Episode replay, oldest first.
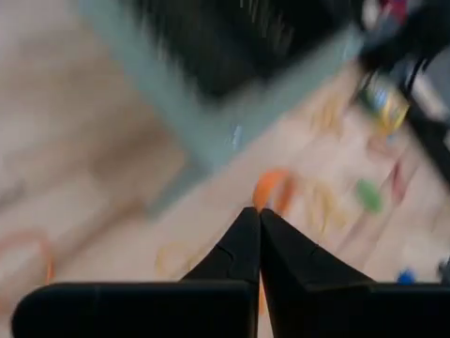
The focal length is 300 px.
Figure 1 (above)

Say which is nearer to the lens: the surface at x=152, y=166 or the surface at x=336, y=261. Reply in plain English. The surface at x=336, y=261 sits closer.
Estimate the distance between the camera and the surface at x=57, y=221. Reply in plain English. It's about 26.5cm away.
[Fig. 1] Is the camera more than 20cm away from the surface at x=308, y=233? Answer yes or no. yes
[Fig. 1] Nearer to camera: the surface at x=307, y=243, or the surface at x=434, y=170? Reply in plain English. The surface at x=307, y=243, by the look of it.
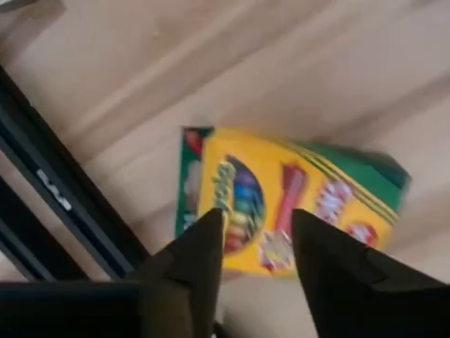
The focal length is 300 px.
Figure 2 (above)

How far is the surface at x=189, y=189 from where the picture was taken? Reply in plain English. Estimated at 18.2cm.
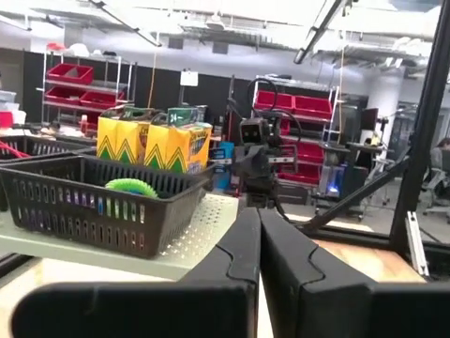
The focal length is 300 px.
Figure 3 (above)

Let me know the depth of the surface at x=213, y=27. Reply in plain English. 456.2cm or so.
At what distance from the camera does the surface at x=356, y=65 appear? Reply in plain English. About 434.1cm.
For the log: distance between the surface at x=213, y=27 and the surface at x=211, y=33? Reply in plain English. My estimate is 8.3cm.
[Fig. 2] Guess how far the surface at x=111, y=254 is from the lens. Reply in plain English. About 19.7cm from the camera.
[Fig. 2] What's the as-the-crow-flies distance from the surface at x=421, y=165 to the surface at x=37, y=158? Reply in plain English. About 21.9cm, straight-line.
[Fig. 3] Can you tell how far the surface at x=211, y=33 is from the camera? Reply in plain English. The surface at x=211, y=33 sits about 458.9cm away.
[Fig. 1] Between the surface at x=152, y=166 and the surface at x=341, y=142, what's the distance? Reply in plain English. Straight line: 31.2cm.
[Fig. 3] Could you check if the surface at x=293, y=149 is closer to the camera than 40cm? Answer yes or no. no
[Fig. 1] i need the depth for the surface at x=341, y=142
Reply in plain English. Depth: 48.2cm.
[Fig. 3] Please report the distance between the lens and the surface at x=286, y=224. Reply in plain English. The camera is 8.8cm from the surface at x=286, y=224.
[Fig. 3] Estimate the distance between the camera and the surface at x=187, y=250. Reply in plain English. Depth: 26.7cm.
